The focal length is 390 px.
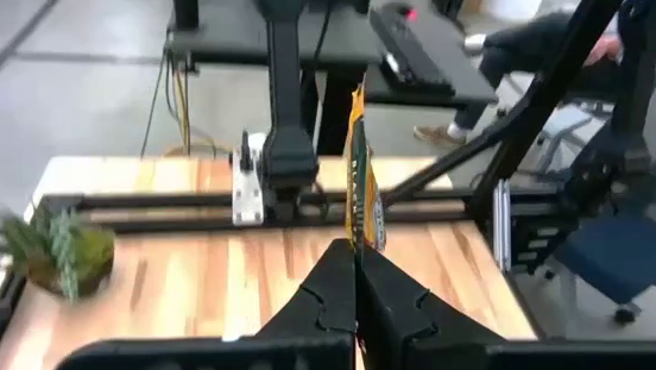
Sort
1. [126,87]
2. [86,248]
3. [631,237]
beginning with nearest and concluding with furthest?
[86,248] < [631,237] < [126,87]

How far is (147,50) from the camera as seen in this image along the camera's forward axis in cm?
267.4

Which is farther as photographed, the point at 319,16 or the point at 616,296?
the point at 616,296

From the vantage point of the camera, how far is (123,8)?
308.4 cm

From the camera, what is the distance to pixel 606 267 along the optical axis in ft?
4.181

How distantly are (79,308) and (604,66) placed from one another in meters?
2.149

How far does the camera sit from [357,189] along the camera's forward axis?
11.6 cm

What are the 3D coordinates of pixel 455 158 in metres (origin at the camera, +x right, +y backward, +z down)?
(0.199, -0.604, -0.041)

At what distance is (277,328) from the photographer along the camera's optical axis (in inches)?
2.39

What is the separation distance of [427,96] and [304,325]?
0.917m

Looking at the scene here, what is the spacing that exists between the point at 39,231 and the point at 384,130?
2.001 metres

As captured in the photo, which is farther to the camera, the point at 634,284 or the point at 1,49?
the point at 1,49

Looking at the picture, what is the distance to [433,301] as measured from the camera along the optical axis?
2.79 inches

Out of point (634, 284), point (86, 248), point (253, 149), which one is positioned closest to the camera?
point (86, 248)

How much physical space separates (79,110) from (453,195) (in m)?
2.175

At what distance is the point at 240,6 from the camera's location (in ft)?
3.059

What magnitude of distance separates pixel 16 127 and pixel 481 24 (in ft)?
12.889

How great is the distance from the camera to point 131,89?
2313mm

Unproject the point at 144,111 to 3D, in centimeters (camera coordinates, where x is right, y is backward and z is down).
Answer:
(-105.3, -218.6, -42.2)

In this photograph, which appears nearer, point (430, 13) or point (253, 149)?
point (253, 149)

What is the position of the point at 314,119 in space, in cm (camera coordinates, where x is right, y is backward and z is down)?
(-3.5, -96.0, -16.2)

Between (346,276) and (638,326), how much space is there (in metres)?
2.086

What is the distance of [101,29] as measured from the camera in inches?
110.12
